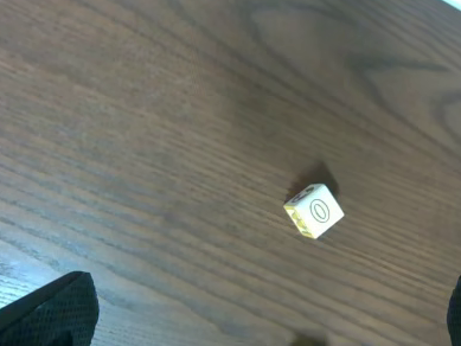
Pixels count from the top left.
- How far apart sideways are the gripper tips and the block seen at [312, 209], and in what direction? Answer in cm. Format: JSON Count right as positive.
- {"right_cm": 3.2}
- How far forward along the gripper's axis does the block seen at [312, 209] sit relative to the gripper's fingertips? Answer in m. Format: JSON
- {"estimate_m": 0.174}
